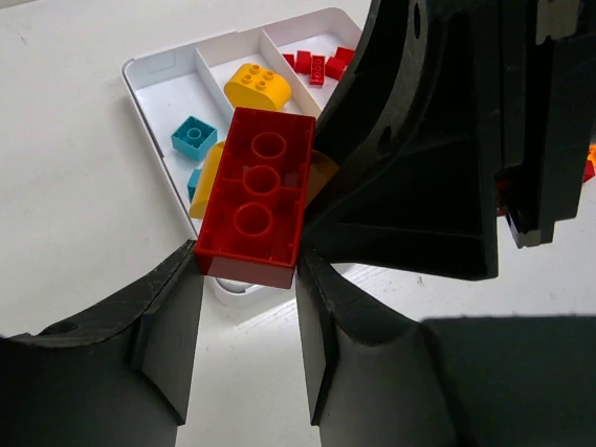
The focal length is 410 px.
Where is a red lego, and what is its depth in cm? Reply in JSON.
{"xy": [252, 223], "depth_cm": 13.7}
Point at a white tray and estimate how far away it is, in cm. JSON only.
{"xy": [175, 84], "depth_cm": 44.6}
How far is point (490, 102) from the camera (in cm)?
9.0
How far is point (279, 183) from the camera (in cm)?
14.1
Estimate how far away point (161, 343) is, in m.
0.091
